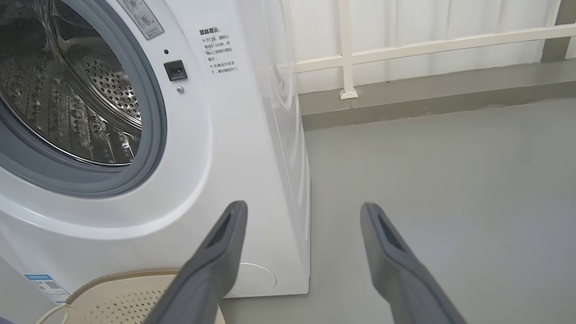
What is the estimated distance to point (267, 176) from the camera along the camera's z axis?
1.236 feet

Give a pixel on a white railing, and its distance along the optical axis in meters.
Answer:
(446, 41), 1.004 meters

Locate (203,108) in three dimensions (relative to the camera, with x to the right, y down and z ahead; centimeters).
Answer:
(-10.1, -6.3, 34.7)

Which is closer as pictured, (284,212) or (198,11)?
(198,11)

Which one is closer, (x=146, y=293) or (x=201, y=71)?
(x=201, y=71)

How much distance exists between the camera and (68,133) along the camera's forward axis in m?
0.500

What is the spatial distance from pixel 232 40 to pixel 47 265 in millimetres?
551

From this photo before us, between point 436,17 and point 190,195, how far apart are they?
1033 millimetres

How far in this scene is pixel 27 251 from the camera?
0.508 m

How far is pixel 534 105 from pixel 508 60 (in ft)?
0.781

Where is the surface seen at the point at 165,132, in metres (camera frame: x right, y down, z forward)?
(-0.158, -0.038, 0.376)

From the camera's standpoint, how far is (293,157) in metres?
0.504

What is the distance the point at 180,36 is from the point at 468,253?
0.606 meters

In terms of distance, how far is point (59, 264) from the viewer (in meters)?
0.520

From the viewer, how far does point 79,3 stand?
29.0cm

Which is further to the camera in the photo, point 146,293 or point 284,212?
point 146,293

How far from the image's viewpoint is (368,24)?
1024mm

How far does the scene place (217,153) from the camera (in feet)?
1.190
